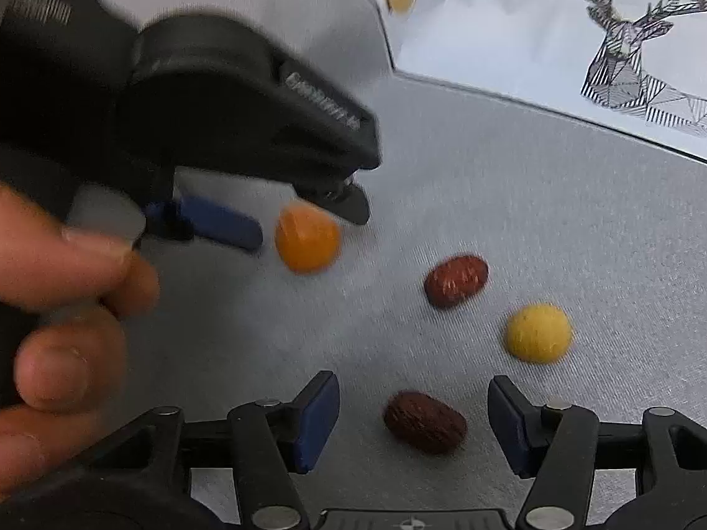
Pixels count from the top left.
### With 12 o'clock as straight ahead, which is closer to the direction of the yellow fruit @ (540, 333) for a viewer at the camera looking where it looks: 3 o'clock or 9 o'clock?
3 o'clock

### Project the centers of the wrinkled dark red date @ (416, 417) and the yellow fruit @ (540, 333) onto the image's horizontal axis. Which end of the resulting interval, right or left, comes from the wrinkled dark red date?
Left

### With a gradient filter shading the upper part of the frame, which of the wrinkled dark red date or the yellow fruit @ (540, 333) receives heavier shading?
The yellow fruit

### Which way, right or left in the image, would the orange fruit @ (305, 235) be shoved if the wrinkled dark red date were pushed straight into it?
Left

